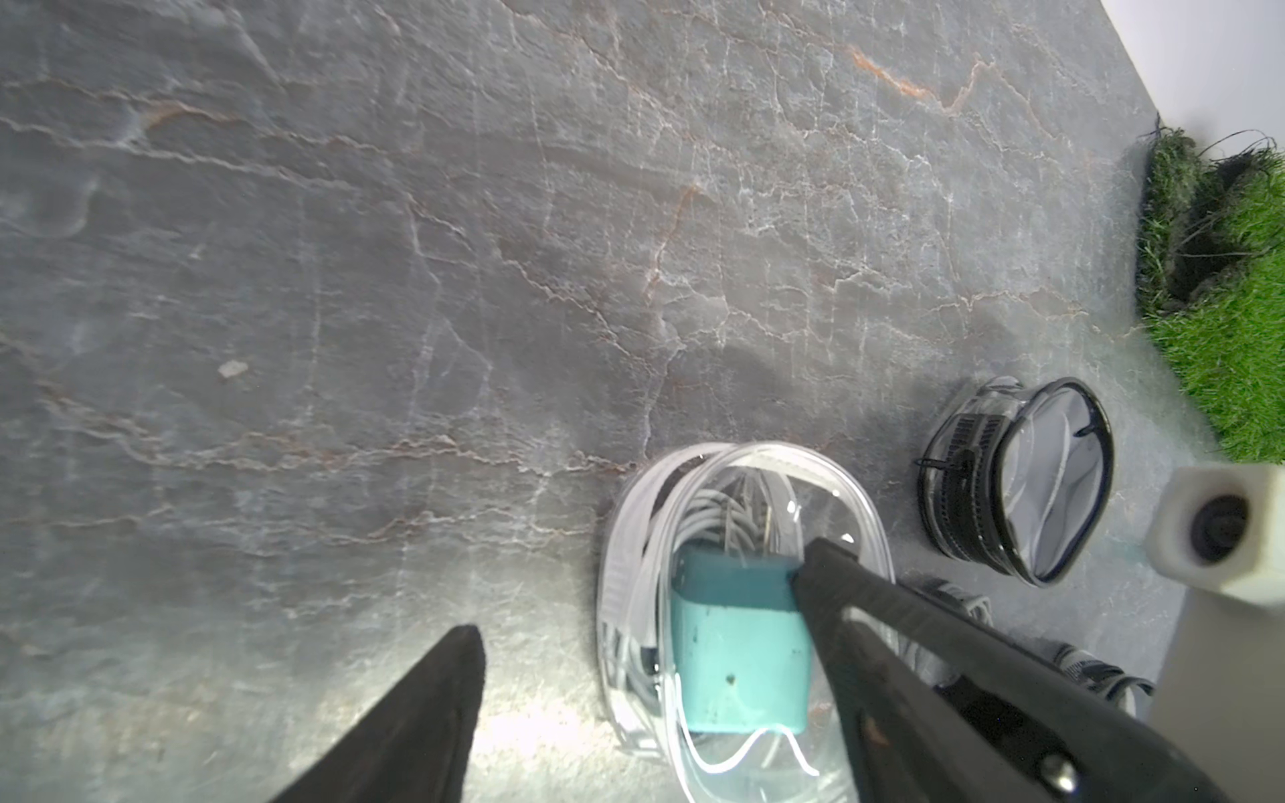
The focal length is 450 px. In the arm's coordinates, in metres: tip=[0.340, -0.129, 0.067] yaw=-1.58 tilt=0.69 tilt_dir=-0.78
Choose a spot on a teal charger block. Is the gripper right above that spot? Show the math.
Teal charger block: at (737, 654)
Spot straight below the gripper: (564, 571)
Gap right in the picture ≈ 0.035 m
Gap up in the picture ≈ -0.016 m
Picture right, in the arm's axes = (cos(yaw), sin(yaw)) = (cos(-1.58), sin(-1.58)) = (-0.009, -1.000)
Picture up, in the arm's axes = (-sin(yaw), cos(yaw)) = (1.000, -0.009)
Move = gap right × picture right + gap up × picture up = 0.035 × (-0.009, -1.000) + (-0.016) × (1.000, -0.009) = (-0.016, -0.035) m
New position = tip + move = (0.340, -0.129) + (-0.016, -0.035) = (0.324, -0.164) m
Length of the move = √((-0.016)² + (-0.035)²) = 0.038 m
Lined up (within 0.02 m)? 0.038 ≥ 0.02, so no
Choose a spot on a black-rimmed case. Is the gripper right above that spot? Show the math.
Black-rimmed case: at (1029, 480)
Spot straight below the gripper: (564, 571)
Gap right in the picture ≈ 0.203 m
Gap up in the picture ≈ 0.015 m
Picture right, in the arm's axes = (cos(yaw), sin(yaw)) = (cos(-1.58), sin(-1.58)) = (-0.009, -1.000)
Picture up, in the arm's axes = (-sin(yaw), cos(yaw)) = (1.000, -0.009)
Move = gap right × picture right + gap up × picture up = 0.203 × (-0.009, -1.000) + 0.015 × (1.000, -0.009) = (0.013, -0.203) m
New position = tip + move = (0.340, -0.129) + (0.013, -0.203) = (0.353, -0.332) m
Length of the move = √(0.013² + (-0.203)²) = 0.203 m
Lined up (within 0.02 m)? 0.203 ≥ 0.02, so no
